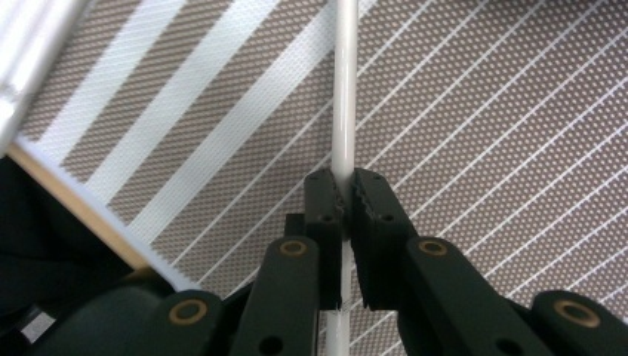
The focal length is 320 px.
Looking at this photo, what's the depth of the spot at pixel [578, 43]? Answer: That's 10.3 centimetres.
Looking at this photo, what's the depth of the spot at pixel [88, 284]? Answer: That's 22.2 centimetres.
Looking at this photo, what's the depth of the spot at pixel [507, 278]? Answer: That's 12.4 centimetres.
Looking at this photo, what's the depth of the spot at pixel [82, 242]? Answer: That's 22.2 centimetres.
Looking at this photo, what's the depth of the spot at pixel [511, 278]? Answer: That's 12.4 centimetres.
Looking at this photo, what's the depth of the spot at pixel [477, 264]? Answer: That's 12.3 centimetres.
